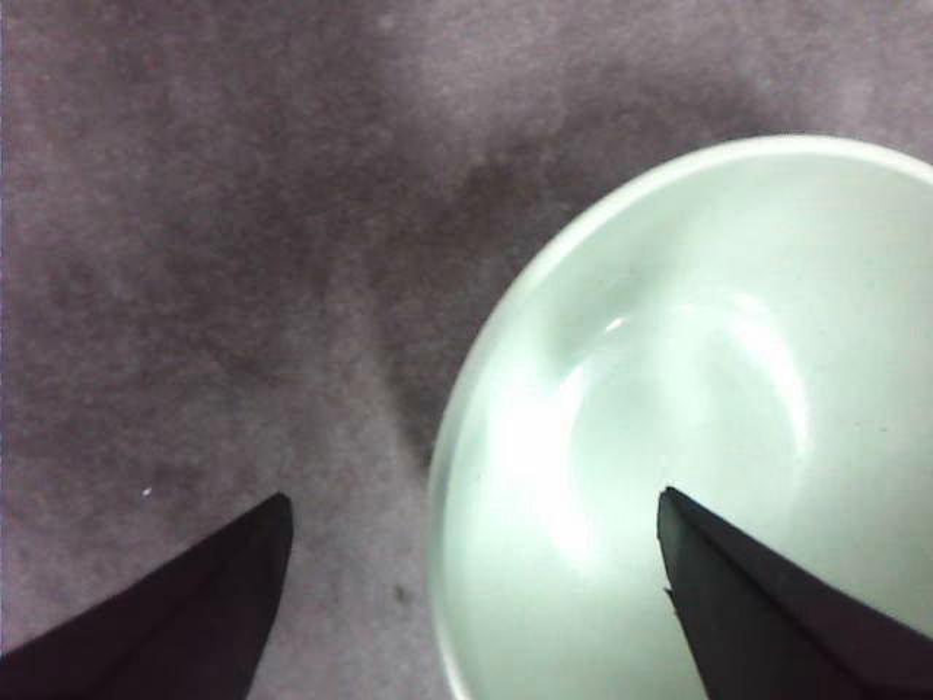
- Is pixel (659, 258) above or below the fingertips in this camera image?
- above
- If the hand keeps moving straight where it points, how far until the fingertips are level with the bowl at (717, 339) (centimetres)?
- 5.1 centimeters
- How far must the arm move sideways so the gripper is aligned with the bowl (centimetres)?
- right by 5.9 centimeters
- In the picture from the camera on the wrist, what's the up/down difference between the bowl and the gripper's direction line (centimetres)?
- up by 1.6 centimeters
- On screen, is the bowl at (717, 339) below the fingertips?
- no
